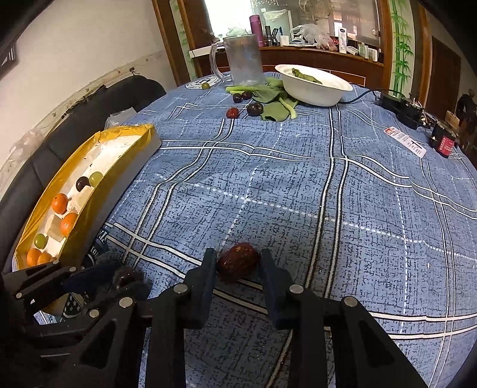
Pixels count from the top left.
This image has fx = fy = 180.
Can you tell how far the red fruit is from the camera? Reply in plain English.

The camera is 276 millimeters from the red fruit.

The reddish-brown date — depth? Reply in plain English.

Looks like 117 millimeters.

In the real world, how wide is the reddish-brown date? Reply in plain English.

Roughly 31 millimeters.

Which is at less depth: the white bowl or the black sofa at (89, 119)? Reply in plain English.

The nearer one is the white bowl.

